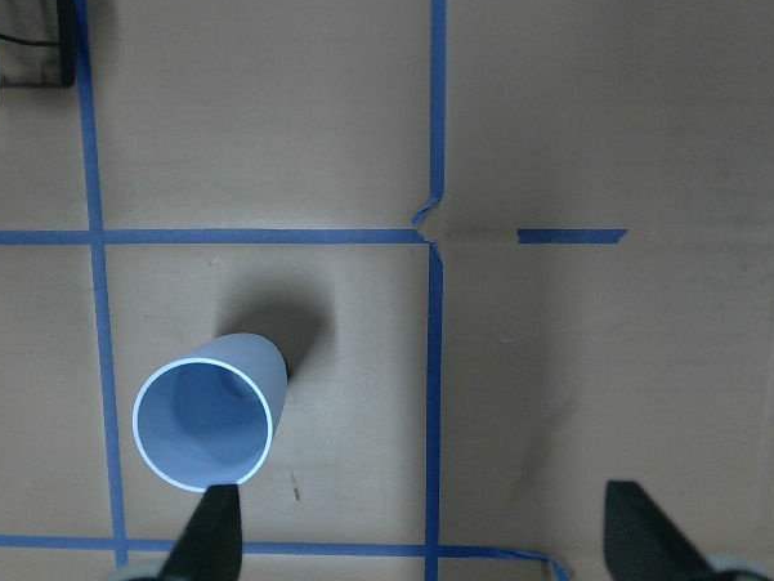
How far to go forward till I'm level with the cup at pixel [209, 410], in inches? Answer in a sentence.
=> The remaining forward travel before the fingers are even with the cup at pixel [209, 410] is 9.5 inches.
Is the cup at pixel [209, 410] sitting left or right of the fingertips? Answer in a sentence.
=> The lateral correction needed for the cup at pixel [209, 410] is to the left.
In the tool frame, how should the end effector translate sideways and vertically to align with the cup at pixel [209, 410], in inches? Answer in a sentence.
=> To line the gripper up with the cup at pixel [209, 410] in its own frame, it should move 5.1 inches left and 2.4 inches down.
